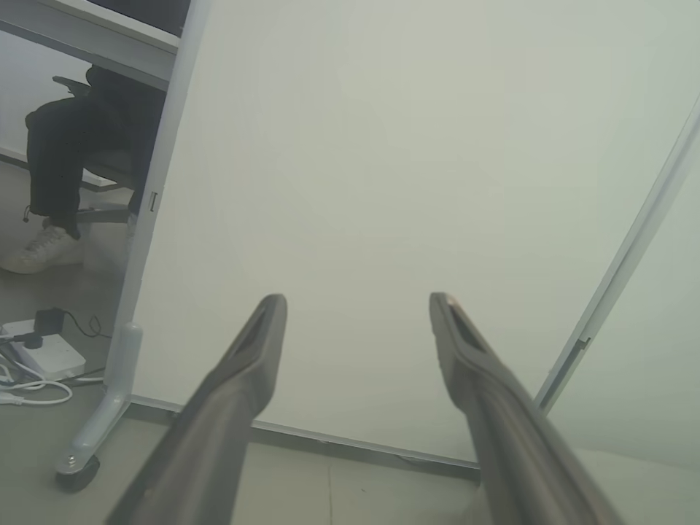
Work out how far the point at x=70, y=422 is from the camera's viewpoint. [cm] Roughly 71.7 cm.
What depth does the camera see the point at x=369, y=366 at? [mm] The point at x=369, y=366 sits about 796 mm away.
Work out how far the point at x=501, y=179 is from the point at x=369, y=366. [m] Estimated: 0.479 m.
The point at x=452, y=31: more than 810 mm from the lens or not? no
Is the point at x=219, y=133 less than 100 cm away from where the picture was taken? yes
